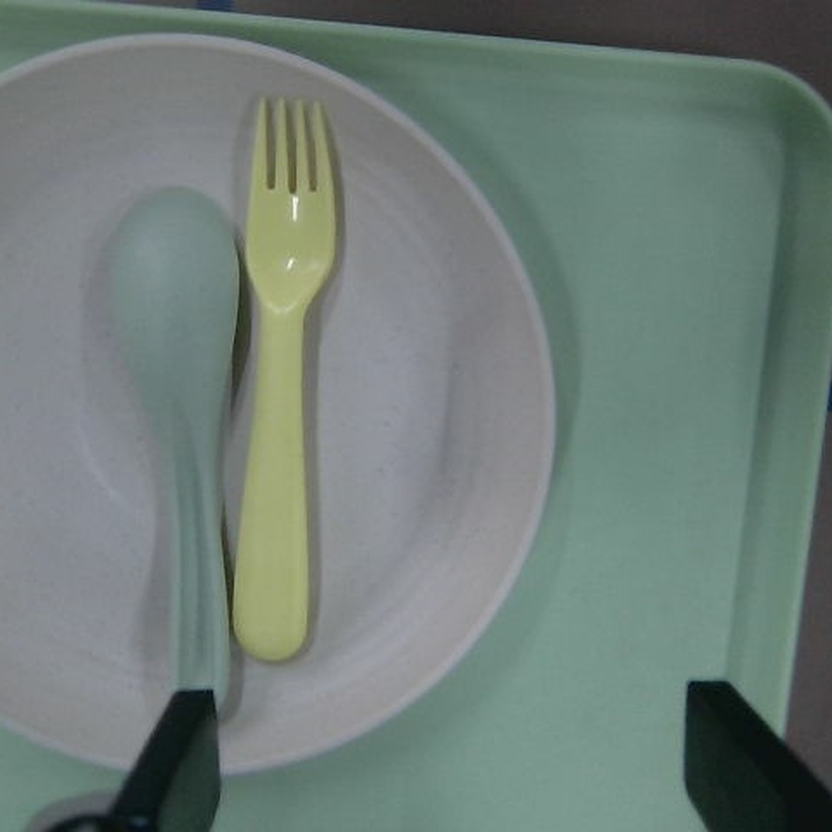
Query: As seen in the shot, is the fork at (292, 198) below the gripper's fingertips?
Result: no
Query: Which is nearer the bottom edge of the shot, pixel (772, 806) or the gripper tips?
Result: pixel (772, 806)
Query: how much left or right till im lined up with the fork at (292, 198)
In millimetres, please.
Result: 39 to the left
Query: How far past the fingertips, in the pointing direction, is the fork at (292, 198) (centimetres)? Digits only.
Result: 7.8
